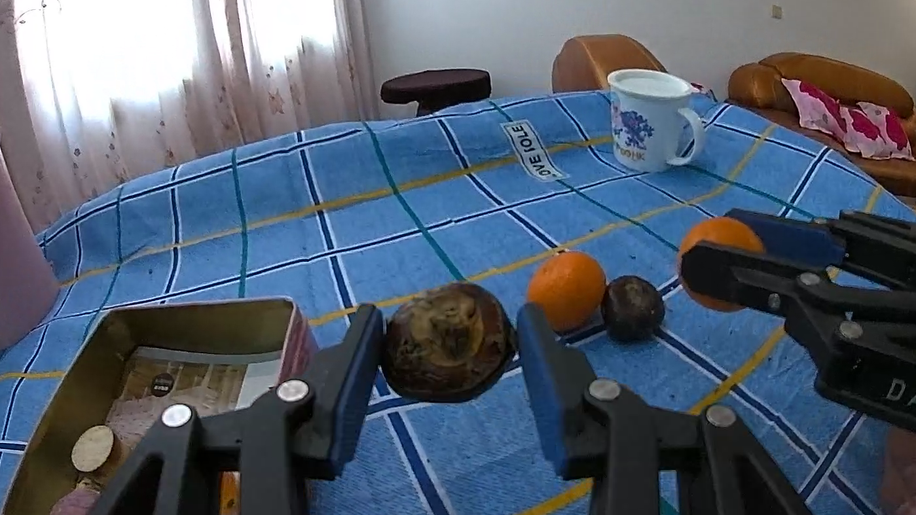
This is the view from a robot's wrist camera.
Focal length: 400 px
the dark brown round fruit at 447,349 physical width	4.0cm
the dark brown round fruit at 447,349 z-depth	10.6cm
